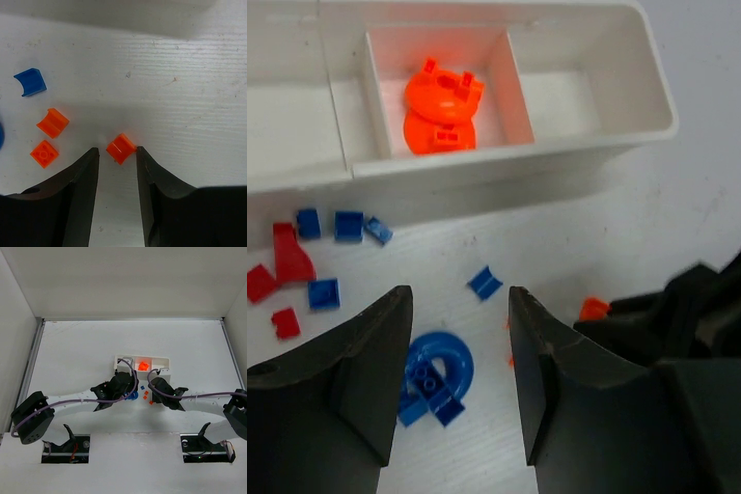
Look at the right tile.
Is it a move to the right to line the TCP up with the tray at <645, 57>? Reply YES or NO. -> YES.
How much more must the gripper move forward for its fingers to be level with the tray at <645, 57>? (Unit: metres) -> 0.180 m.
